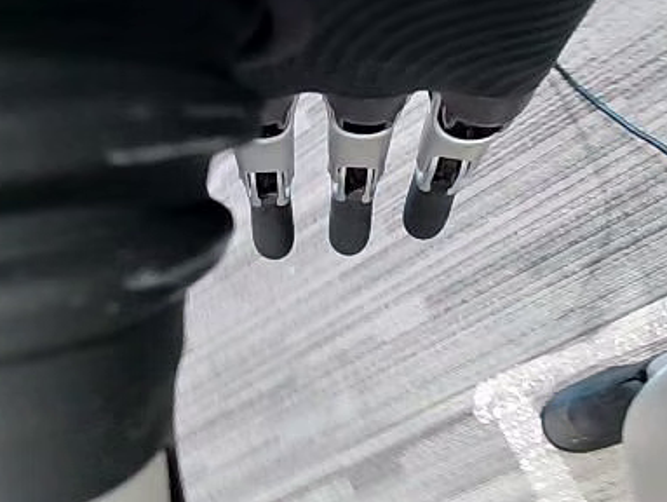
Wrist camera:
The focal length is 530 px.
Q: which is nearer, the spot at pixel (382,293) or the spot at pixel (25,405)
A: the spot at pixel (25,405)
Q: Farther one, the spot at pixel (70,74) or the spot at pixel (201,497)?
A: the spot at pixel (201,497)
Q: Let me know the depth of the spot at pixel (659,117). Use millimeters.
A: approximately 522 mm
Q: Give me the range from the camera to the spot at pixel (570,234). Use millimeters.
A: approximately 539 mm
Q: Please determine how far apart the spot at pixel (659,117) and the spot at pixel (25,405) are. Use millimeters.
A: approximately 601 mm
